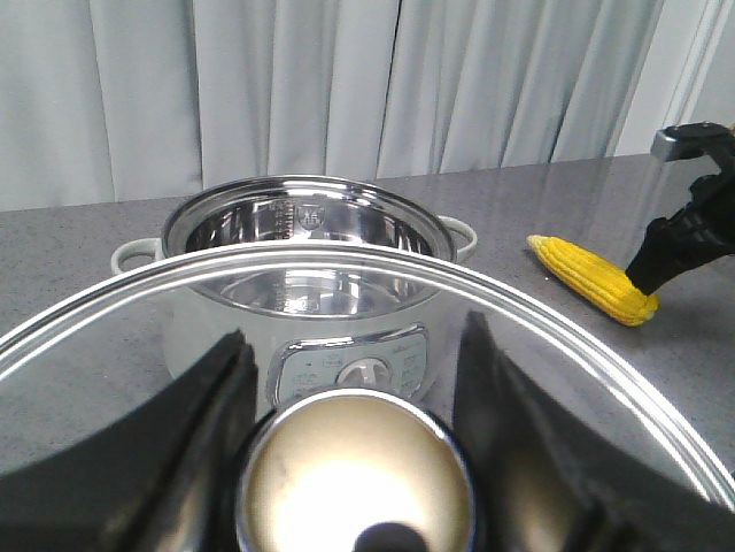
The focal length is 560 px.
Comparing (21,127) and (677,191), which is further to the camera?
(677,191)

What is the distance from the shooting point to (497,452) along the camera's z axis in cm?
9.9

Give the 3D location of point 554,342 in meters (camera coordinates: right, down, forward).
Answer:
(0.061, 0.030, 0.185)

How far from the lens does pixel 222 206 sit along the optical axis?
1.660 ft

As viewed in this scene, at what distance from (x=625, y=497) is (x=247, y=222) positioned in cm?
48.3

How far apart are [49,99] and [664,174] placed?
1.052 metres

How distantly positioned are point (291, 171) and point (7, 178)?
36.6cm

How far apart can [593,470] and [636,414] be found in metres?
0.110

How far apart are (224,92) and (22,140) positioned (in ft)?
0.808

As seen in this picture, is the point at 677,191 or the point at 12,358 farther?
the point at 677,191

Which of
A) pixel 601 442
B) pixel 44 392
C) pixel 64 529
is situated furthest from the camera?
pixel 44 392

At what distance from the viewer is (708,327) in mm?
648

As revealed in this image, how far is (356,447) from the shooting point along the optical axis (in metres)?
0.098

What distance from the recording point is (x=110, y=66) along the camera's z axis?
670 mm

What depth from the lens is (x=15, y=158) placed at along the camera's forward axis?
0.687 metres

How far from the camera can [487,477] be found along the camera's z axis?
0.101 metres

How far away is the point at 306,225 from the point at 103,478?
500 mm

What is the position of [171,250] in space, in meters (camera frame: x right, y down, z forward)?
(-0.145, 0.000, 0.416)

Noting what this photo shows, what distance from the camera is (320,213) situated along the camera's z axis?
0.562 metres

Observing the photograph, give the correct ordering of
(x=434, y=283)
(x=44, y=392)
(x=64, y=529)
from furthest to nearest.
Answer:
(x=44, y=392) > (x=434, y=283) > (x=64, y=529)

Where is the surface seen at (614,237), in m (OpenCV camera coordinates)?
(0.362, -0.019, 0.832)

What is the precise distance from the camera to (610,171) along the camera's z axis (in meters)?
1.087
